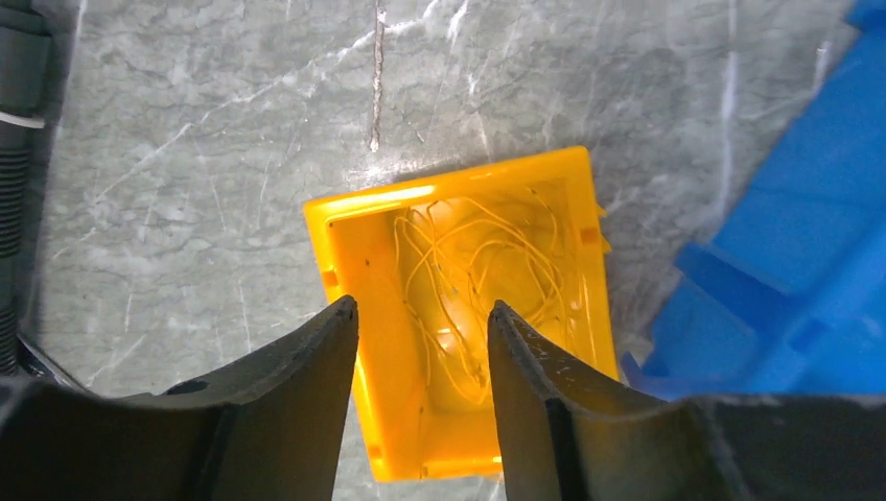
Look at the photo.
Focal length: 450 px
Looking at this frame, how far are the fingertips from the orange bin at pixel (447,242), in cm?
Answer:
around 11.8 centimetres
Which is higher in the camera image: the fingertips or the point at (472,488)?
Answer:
the fingertips
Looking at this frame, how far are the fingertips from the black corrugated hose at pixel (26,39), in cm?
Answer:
around 28.7 centimetres
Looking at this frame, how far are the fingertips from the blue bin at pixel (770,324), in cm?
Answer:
around 11.8 centimetres
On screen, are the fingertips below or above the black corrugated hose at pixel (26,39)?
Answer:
below
